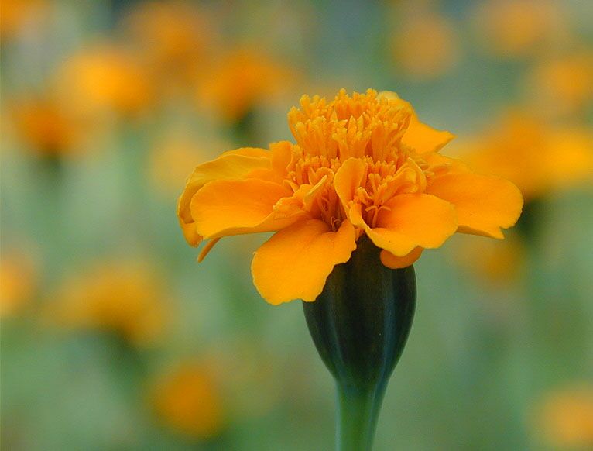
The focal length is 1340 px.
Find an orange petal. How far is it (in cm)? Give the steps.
Pixel: (300, 260)
Edges: (256, 287), (353, 228)
Span in pixels = √((353 − 256)² + (287 − 228)²) = 114 px
Actual span ≈ 1.4 cm
Depth = focal length × actual span / span in pixels = 1340 × 1.4 / 114 = 16.5 cm
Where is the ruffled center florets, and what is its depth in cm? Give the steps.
Pixel: (358, 141)
Edges: (293, 135), (430, 172)
Span in pixels = √((430 − 293)² + (172 − 135)²) = 142 px
Actual span ≈ 1.9 cm
Depth = focal length × actual span / span in pixels = 1340 × 1.9 / 142 = 17.9 cm
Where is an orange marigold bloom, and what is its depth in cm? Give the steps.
Pixel: (343, 194)
Edges: (178, 212), (512, 184)
Span in pixels = √((512 − 178)² + (212 − 184)²) = 335 px
Actual span ≈ 4.3 cm
Depth = focal length × actual span / span in pixels = 1340 × 4.3 / 335 = 17.2 cm
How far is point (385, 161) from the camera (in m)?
0.177
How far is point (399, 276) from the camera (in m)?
0.171
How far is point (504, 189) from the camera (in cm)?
17.3
